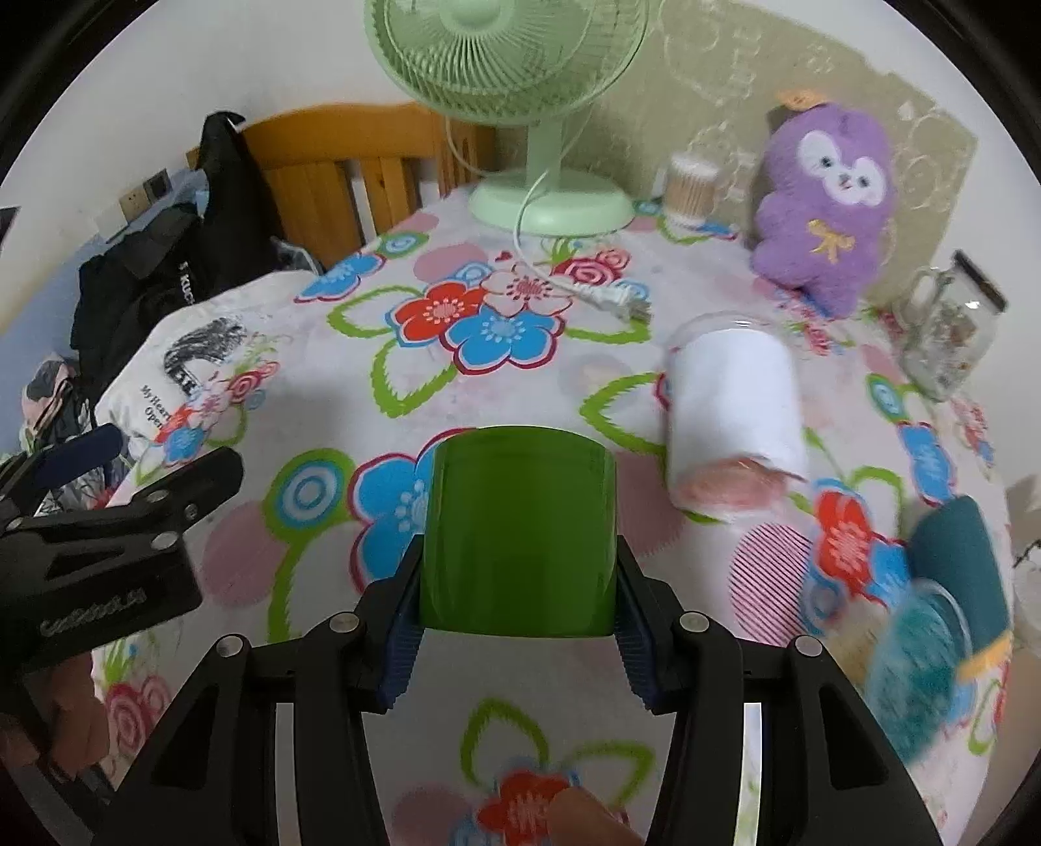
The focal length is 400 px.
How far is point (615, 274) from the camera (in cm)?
29.2
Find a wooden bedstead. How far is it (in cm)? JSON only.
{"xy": [301, 151], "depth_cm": 49.2}
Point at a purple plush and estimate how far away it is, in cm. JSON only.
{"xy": [825, 213], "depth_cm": 22.4}
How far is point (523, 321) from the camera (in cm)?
25.6
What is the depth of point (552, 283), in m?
0.281
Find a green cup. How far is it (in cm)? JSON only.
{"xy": [518, 545], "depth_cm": 8.3}
